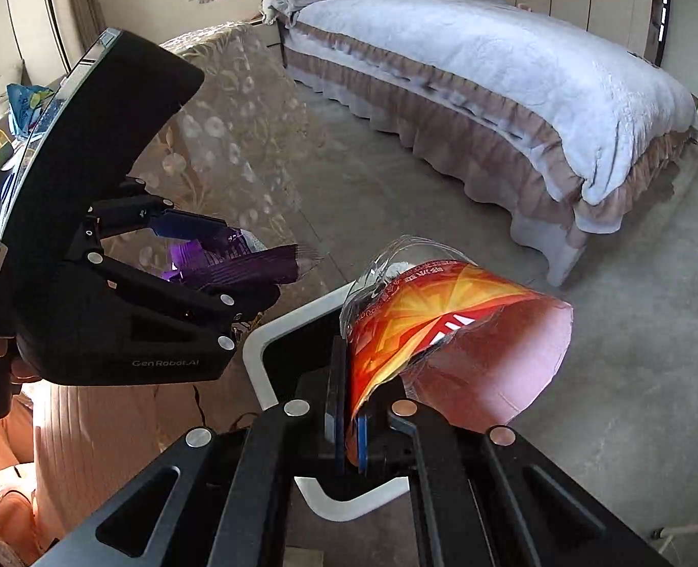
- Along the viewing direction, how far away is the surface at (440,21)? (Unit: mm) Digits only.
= 542
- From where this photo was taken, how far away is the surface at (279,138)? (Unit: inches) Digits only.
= 19.7
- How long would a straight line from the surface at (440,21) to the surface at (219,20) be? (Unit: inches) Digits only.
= 65.9
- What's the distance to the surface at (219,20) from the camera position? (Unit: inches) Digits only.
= 52.6
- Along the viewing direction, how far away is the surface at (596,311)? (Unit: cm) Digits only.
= 57.9
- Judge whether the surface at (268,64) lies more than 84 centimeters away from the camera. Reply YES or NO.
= NO
